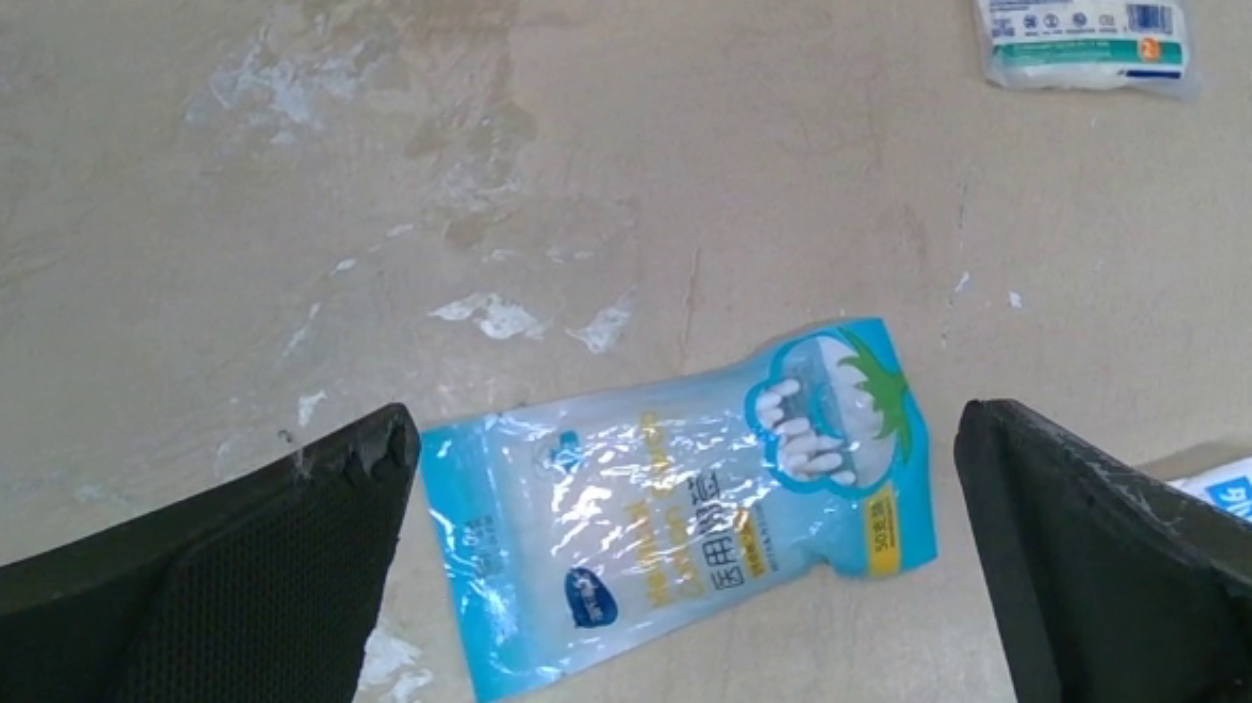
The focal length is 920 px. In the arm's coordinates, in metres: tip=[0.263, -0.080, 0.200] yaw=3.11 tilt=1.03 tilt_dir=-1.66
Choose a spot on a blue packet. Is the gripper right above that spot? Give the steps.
Blue packet: pixel (635, 503)
Going straight down, the gripper lands at: (678, 439)
Gap right in the image ~ -0.014 m
Gap up in the image ~ -0.021 m
Image right, in the arm's axes = (cos(yaw), sin(yaw)) = (cos(3.11), sin(3.11)) = (-1.000, 0.032)
Image up, in the arm's axes = (-sin(yaw), cos(yaw)) = (-0.032, -1.000)
Move = gap right * image right + gap up * image up = -0.014 * (-1.000, 0.032) + (-0.021) * (-0.032, -1.000) = (0.015, 0.021) m
New position = tip + move = (0.263, -0.080) + (0.015, 0.021) = (0.278, -0.059) m
Length of the move = sqrt(0.015**2 + 0.021**2) = 0.026 m
Lined up (within 0.02 m)? 0.026 >= 0.02, so no
